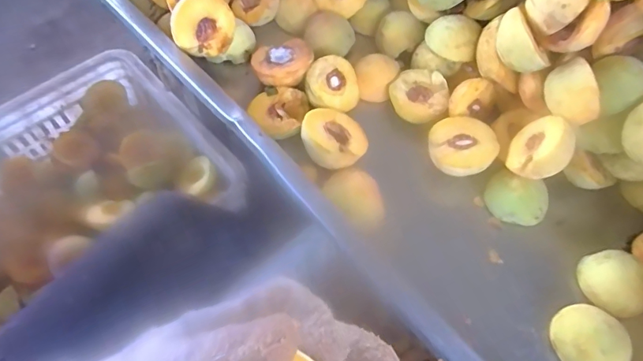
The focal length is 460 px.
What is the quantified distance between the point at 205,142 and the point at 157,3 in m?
0.207

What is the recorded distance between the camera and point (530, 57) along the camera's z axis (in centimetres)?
42.5

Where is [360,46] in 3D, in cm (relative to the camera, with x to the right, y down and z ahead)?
(5.2, -18.1, 61.0)

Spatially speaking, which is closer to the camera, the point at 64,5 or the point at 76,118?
the point at 76,118

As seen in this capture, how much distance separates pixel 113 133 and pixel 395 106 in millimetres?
463

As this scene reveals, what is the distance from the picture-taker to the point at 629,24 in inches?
16.12

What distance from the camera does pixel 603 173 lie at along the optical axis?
1.529 ft

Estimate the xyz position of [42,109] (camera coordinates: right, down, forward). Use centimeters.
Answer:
(-43.8, -11.1, 71.3)

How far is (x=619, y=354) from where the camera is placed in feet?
1.275

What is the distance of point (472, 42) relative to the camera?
50.0 centimetres

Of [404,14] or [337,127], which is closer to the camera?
[337,127]

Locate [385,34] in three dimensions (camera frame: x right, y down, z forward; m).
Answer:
(0.078, -0.180, 0.556)

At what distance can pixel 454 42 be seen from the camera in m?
0.504

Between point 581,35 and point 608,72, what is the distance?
50 millimetres

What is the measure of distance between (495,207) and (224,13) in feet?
1.201

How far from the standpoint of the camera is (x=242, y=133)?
18.01 inches

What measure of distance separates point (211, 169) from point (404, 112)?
312mm

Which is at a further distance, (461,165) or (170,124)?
(170,124)

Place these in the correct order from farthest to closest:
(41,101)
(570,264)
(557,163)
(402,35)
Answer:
(41,101) > (402,35) > (570,264) > (557,163)

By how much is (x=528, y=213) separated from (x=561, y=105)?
107 millimetres

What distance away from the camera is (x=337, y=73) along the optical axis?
52.5 centimetres

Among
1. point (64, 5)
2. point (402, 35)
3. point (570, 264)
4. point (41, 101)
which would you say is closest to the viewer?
point (570, 264)

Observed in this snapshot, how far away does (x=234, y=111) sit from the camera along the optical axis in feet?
1.528
